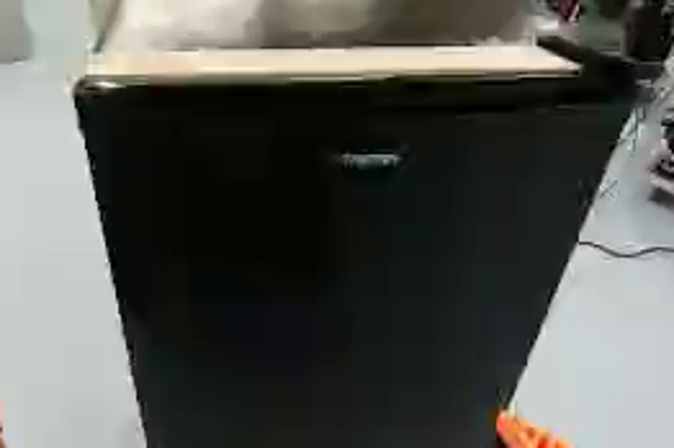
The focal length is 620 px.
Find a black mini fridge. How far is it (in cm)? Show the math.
Location: (346, 289)
Edge pixels: (111, 271), (578, 236)
Size in the image = sqrt((578 - 111)^2 + (271 - 236)^2) = 468 px
True size: about 45.6 cm
Depth = focal length * true size / size in the image = 620 * 45.6 / 468 = 60.4 cm
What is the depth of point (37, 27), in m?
3.02
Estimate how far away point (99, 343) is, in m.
1.35
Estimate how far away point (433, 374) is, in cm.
71.5
